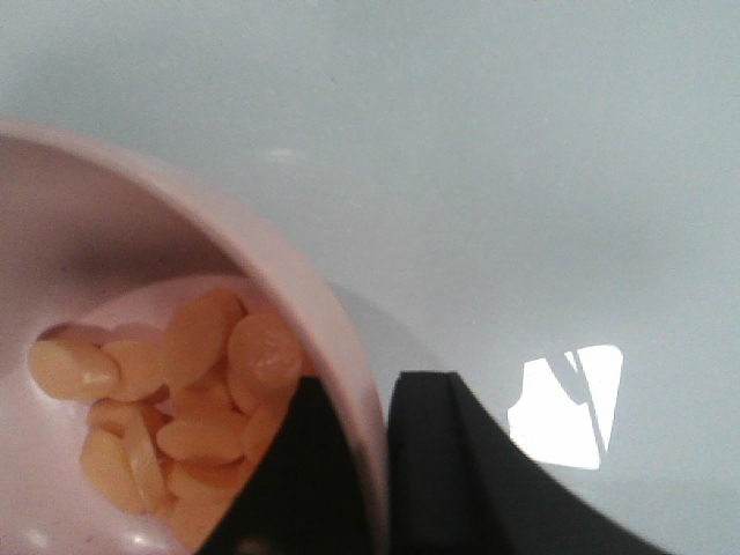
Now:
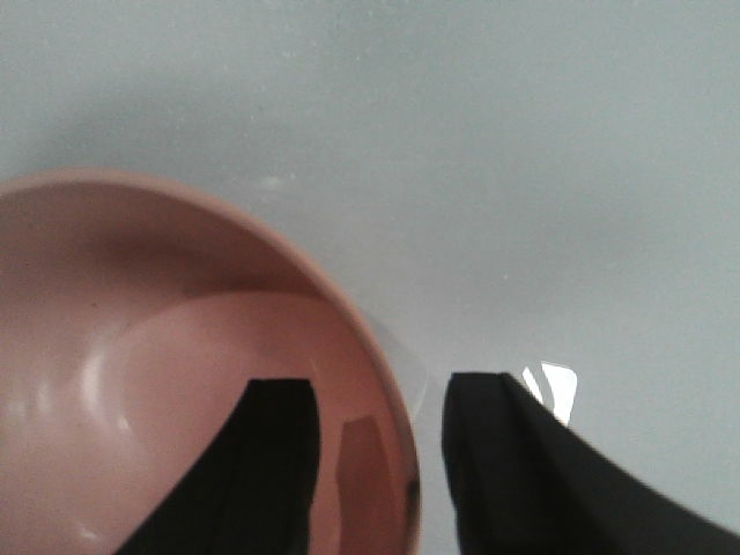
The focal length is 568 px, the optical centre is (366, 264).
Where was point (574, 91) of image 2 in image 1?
[679, 25]
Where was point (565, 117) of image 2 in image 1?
[671, 54]
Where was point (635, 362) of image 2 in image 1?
out of view
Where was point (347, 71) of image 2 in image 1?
[422, 27]
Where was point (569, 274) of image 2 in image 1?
[684, 229]
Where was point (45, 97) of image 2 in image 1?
[104, 87]
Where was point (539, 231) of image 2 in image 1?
[648, 184]
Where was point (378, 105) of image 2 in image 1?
[459, 61]
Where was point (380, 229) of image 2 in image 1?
[468, 196]
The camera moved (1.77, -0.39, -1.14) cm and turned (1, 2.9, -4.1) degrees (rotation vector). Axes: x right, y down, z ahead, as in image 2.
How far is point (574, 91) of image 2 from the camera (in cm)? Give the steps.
Match in image 1: (679, 25)
Lens distortion: small
Corrected for the turn = (679, 25) rotated by (-1, -2.9, 4.1) degrees = (656, 64)
Disparity in x = 656 - 574 = 82 px
Pixels from centre = 656 - 366 = 290 px
Depth = (focal length * move right - pixels from centre * move ahead) / disparity = (568 * 1.77 - 290 * (-1.14)) / 82 = (1005.36 - (-330.6)) / 82 = 1335.96 / 82 = 16.3 cm
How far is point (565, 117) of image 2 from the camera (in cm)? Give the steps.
Match in image 1: (671, 54)
Lens distortion: small
Corrected for the turn = (671, 54) rotated by (-1, -2.9, 4.1) degrees = (647, 91)
Disparity in x = 647 - 565 = 82 px
Pixels from centre = 647 - 366 = 281 px
Depth = (focal length * move right - pixels from centre * move ahead) / disparity = (568 * 1.77 - 281 * (-1.14)) / 82 = (1005.36 - (-320.34)) / 82 = 1325.7 / 82 = 16.2 cm
